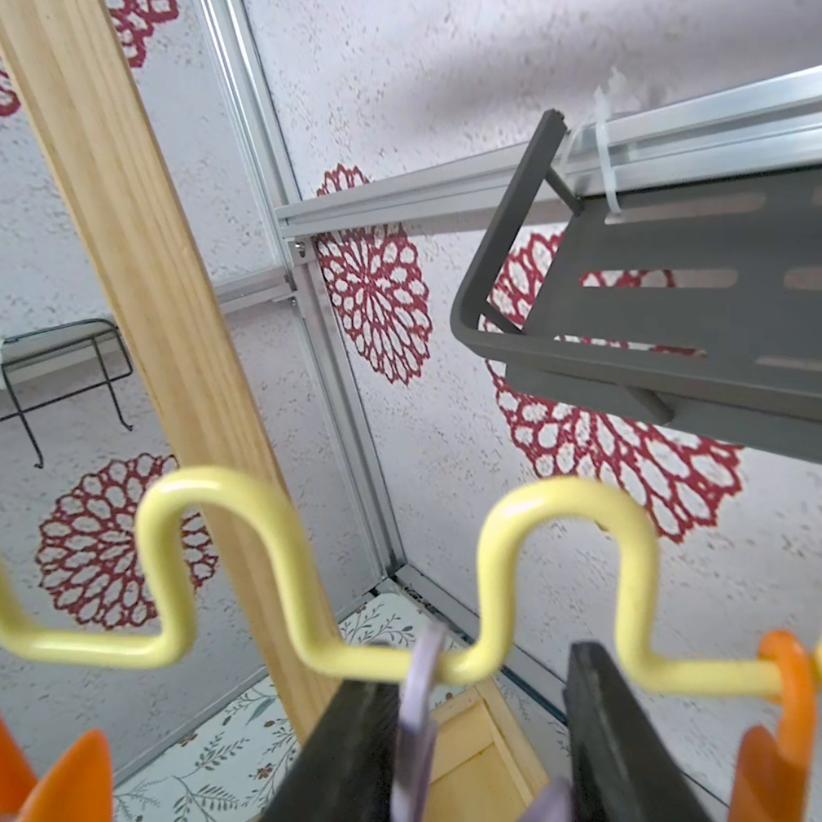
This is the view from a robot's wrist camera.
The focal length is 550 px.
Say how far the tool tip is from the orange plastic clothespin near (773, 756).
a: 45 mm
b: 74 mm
a
